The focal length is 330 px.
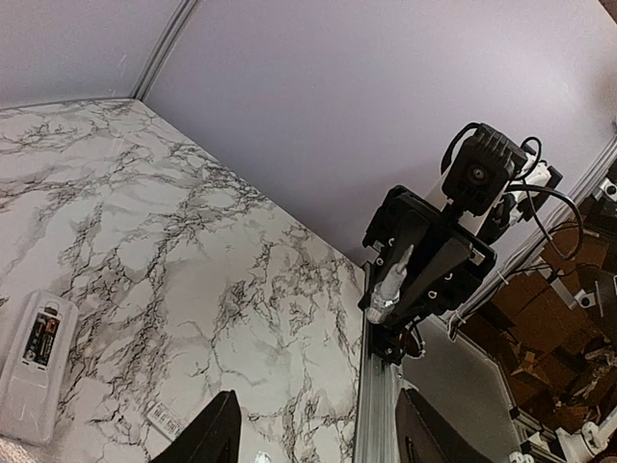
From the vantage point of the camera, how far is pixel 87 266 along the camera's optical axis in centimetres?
28.7

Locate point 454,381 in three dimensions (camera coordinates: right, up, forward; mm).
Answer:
(293, -298, 593)

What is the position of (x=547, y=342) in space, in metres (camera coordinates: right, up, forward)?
(1.909, -0.857, 2.111)

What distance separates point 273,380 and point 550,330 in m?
2.66

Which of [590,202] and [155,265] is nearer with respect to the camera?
[155,265]

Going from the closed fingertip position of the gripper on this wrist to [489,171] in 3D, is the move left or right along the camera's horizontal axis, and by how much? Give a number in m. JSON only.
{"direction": "right", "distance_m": 0.106}

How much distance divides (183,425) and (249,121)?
638mm

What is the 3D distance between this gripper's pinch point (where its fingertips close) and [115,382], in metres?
0.23

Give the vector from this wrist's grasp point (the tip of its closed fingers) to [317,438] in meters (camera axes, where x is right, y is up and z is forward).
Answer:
(0.002, -0.165, 0.218)

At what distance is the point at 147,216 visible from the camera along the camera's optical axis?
16.21 inches

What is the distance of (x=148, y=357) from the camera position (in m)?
0.27

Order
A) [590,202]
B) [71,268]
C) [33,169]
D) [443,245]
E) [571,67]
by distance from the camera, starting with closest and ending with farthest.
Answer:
[443,245]
[71,268]
[33,169]
[571,67]
[590,202]

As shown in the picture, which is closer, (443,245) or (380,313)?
(380,313)

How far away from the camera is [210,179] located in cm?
60.9

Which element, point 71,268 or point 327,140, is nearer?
point 71,268

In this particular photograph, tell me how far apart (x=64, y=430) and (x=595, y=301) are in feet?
3.41

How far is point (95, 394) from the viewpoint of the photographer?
0.670 feet

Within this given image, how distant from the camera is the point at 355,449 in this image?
0.33m

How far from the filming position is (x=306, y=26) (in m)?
0.61

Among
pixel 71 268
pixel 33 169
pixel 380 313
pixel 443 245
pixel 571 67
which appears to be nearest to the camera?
pixel 380 313

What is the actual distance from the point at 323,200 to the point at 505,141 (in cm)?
57.9

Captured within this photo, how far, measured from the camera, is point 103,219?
13.77 inches

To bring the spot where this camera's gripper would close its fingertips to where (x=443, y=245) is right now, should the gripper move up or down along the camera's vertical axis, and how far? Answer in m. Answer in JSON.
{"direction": "up", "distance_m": 0.048}

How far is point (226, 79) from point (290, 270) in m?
0.47

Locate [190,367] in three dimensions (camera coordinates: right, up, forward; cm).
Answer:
(-12.3, -12.7, 28.9)

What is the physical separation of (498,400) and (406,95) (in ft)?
2.49

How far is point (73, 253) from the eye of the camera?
0.28m
